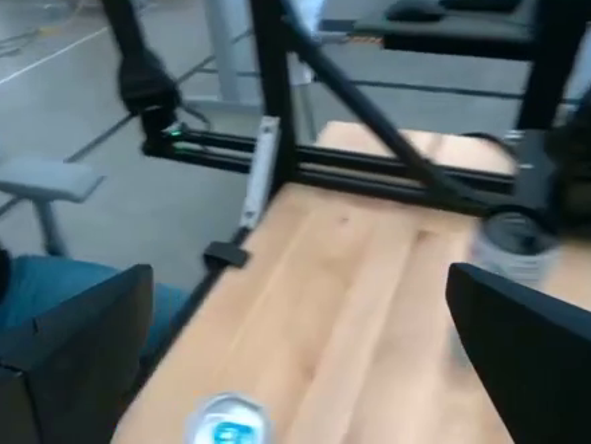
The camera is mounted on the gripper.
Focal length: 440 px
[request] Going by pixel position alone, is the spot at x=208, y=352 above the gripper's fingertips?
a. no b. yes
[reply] a
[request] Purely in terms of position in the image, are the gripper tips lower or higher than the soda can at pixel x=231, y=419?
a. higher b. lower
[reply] a
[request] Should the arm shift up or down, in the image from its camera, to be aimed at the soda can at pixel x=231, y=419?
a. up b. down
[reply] b
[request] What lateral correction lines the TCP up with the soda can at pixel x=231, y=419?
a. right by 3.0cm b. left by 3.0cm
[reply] b
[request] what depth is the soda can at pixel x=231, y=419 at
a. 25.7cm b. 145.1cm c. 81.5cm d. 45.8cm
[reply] a
